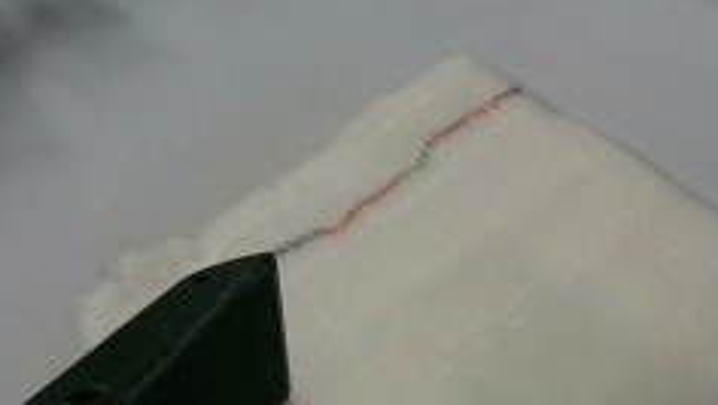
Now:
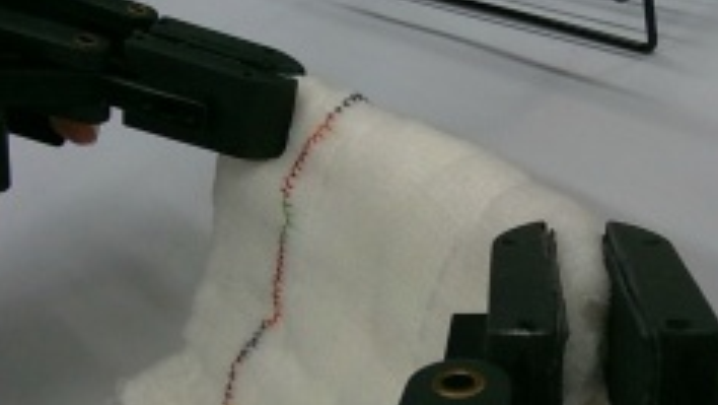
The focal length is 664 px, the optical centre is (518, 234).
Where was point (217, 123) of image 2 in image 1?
moved
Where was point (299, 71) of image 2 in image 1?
moved
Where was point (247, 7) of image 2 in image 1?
out of view
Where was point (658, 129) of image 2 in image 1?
[704, 6]
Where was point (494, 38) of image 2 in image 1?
out of view
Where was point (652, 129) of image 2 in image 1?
[697, 6]
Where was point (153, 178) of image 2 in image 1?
[155, 62]
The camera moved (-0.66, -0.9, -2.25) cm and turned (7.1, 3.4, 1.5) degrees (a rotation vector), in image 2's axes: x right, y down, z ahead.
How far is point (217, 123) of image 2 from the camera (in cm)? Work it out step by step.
Same point in image 1: it moved, so can't triangulate
Estimated depth ≈ 16.8 cm
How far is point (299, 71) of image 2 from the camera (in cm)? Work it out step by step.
Same point in image 1: it moved, so can't triangulate
Estimated depth ≈ 17.8 cm
